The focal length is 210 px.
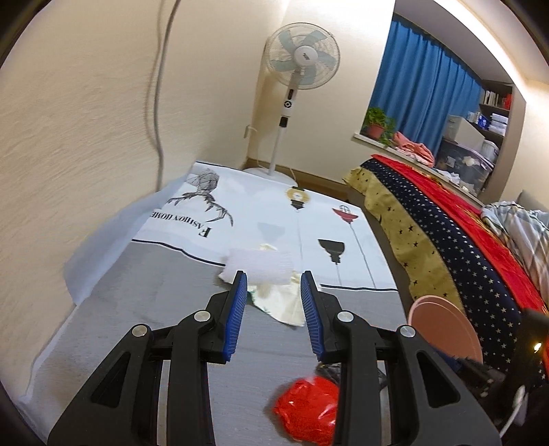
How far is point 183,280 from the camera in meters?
0.255

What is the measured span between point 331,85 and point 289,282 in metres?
1.471

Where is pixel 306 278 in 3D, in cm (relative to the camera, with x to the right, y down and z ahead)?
(1.7, 3.0, 11.2)

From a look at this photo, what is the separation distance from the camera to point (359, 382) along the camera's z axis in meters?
0.045

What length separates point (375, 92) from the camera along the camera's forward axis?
1710 millimetres

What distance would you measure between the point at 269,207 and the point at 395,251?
48.9 centimetres

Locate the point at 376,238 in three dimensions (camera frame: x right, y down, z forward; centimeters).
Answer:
(43.0, 6.1, 81.3)

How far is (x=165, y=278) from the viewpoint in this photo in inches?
9.76

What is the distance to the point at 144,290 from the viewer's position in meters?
0.222

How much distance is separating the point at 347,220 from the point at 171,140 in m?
0.441

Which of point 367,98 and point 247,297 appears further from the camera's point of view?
point 367,98

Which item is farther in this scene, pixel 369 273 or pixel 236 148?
pixel 236 148

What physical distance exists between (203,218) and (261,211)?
12.9 cm

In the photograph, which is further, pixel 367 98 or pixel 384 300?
pixel 367 98

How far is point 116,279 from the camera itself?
0.217 metres

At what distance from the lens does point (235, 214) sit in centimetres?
41.8

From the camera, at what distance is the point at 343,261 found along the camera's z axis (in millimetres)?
371
